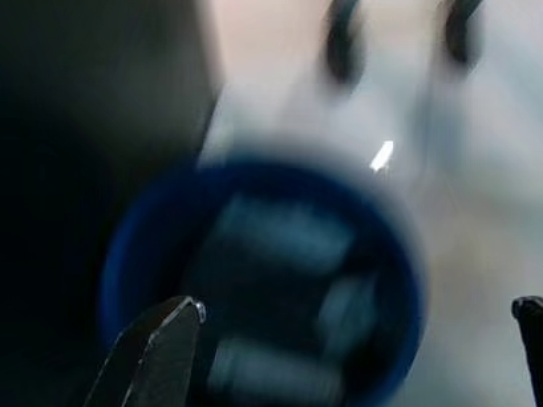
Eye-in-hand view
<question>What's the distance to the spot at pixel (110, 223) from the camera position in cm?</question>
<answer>60.2 cm.</answer>
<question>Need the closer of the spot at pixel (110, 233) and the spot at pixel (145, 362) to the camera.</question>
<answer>The spot at pixel (145, 362).</answer>
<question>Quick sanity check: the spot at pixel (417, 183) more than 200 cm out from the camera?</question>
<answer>No.</answer>
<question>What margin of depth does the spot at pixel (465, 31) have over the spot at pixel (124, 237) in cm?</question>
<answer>51.3 cm.</answer>
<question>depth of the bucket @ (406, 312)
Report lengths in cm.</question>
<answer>58.3 cm.</answer>
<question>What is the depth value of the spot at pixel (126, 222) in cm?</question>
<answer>59.9 cm.</answer>
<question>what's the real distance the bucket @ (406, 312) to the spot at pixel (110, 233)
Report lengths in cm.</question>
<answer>33.7 cm.</answer>
